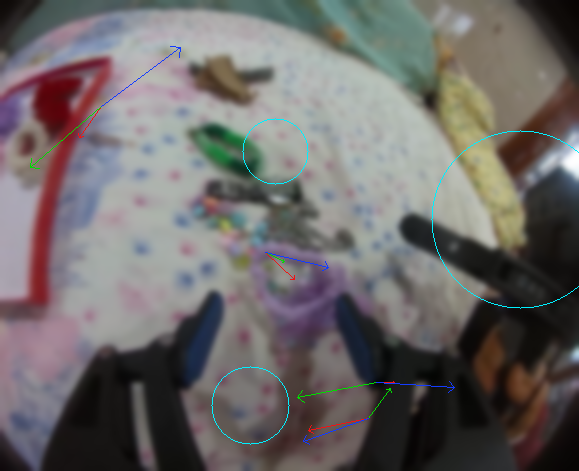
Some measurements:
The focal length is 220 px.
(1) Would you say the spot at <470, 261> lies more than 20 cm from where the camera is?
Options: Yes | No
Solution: No
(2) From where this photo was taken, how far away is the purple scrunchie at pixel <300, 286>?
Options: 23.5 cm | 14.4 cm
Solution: 14.4 cm
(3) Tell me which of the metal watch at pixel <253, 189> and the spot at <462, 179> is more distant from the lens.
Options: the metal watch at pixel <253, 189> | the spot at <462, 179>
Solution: the spot at <462, 179>
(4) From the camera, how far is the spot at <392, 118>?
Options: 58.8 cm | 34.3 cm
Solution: 34.3 cm
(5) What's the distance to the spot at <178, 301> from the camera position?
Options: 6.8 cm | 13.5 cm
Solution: 13.5 cm
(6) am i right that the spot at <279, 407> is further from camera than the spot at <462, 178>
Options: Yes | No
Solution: No
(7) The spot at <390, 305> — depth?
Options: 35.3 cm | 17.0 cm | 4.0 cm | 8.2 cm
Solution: 17.0 cm
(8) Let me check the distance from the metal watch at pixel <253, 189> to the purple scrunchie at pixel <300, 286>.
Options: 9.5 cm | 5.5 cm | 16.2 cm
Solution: 9.5 cm
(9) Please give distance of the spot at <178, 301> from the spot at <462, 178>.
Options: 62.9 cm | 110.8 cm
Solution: 62.9 cm
